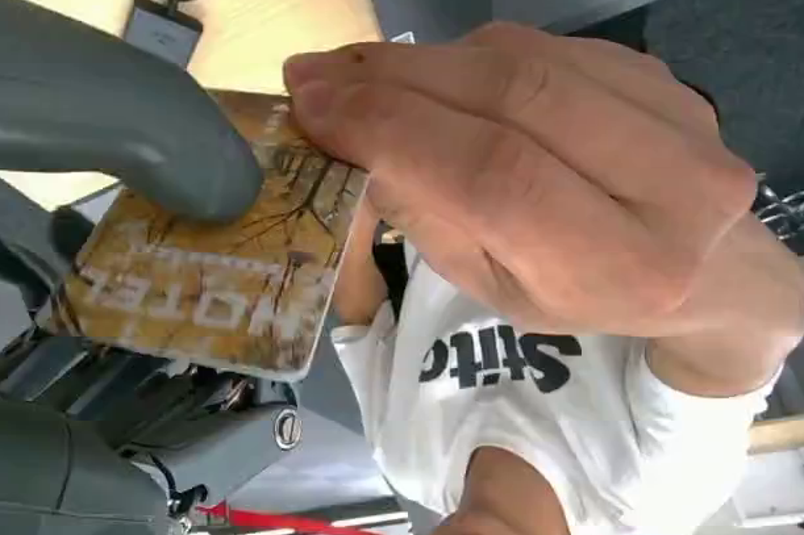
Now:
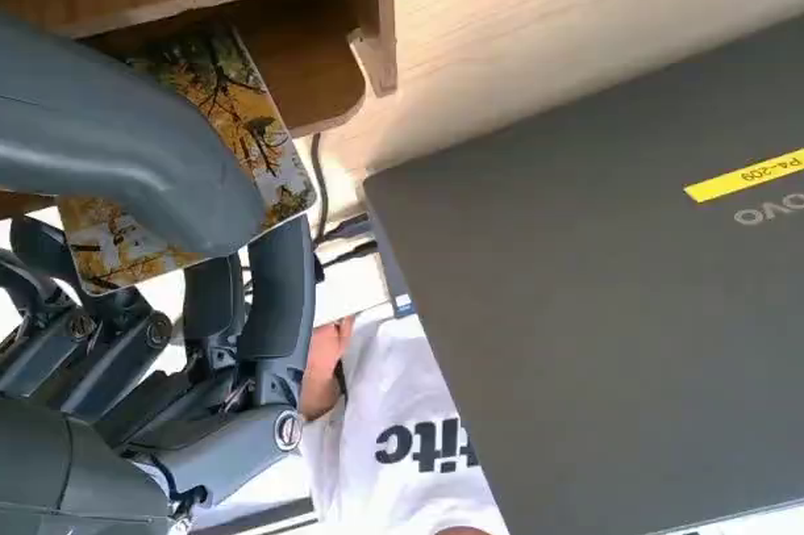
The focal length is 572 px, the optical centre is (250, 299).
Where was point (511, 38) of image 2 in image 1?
out of view
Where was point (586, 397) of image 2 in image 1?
out of view
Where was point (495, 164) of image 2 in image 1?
out of view
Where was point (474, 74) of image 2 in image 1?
out of view
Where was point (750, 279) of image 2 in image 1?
out of view
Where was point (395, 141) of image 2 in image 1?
out of view
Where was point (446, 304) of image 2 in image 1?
out of view
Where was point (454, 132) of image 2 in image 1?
out of view
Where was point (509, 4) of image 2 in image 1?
out of view
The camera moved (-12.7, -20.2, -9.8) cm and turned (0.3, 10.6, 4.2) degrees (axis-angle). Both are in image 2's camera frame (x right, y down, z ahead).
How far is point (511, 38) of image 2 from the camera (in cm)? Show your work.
Same point in image 1: out of view, so can't triangulate
Depth ~ 30.7 cm
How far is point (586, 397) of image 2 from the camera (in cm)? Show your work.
Same point in image 1: out of view, so can't triangulate
Depth ~ 23.7 cm
